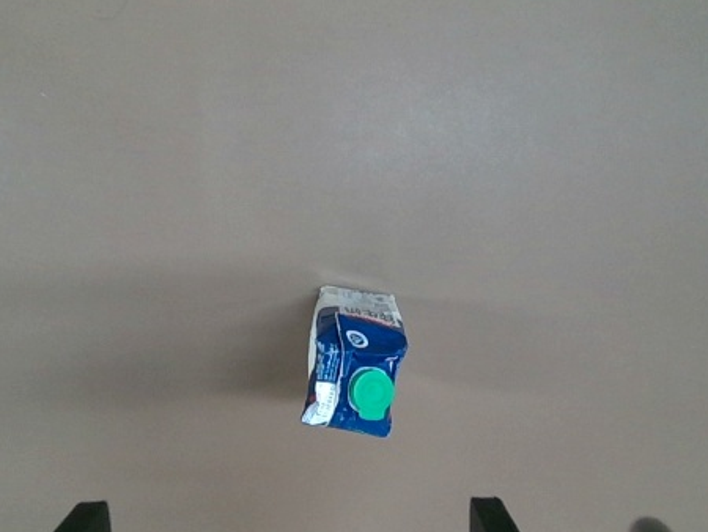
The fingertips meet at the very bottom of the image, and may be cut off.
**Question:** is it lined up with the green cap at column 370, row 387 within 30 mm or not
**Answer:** no

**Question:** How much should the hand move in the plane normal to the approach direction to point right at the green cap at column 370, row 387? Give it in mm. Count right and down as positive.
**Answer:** [41, 41]

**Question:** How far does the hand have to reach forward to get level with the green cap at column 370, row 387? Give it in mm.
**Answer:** 259

